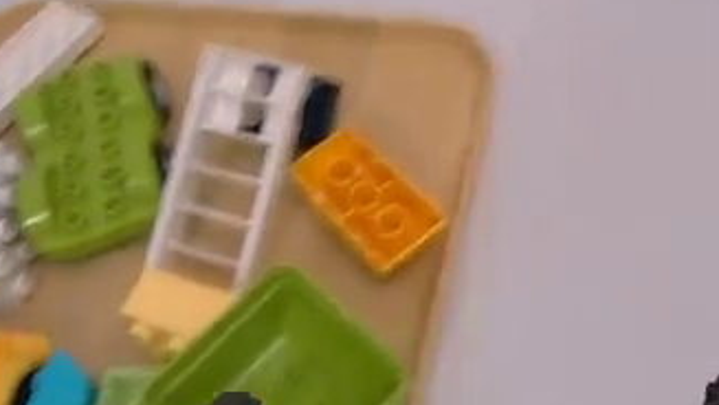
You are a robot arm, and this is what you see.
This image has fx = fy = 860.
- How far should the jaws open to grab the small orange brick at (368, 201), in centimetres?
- 3.4 cm
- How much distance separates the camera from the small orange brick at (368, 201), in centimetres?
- 33.8 cm
